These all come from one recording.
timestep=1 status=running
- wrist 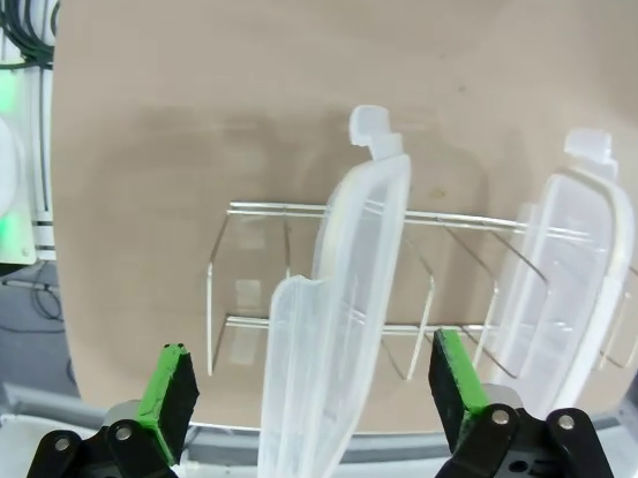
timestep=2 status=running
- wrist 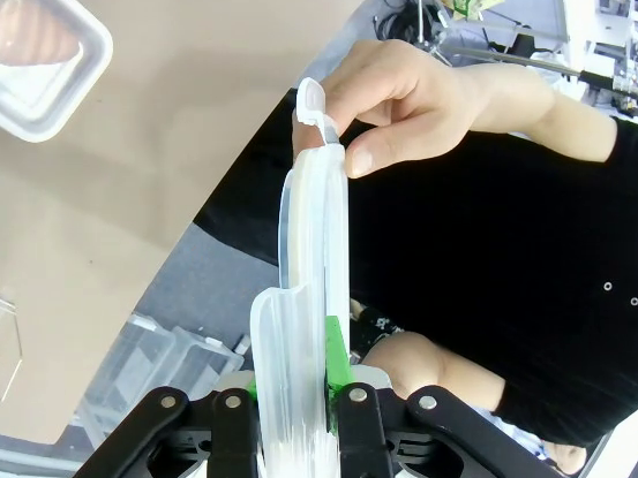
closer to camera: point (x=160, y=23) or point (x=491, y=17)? Point (x=160, y=23).
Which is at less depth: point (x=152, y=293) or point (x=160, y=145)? Point (x=160, y=145).
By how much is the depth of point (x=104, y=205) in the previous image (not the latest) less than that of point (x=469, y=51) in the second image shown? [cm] 173.6 cm.
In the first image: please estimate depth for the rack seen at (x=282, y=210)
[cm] 28.9 cm.
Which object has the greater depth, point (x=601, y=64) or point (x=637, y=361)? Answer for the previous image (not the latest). Point (x=637, y=361).
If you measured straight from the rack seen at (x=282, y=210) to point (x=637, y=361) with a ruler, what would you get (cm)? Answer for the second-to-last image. 43.8 cm.
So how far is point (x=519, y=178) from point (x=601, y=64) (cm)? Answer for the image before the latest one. 13.1 cm.
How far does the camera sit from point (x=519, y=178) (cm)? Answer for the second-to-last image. 29.8 cm.
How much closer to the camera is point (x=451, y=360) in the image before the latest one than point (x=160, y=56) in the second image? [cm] 32.3 cm.
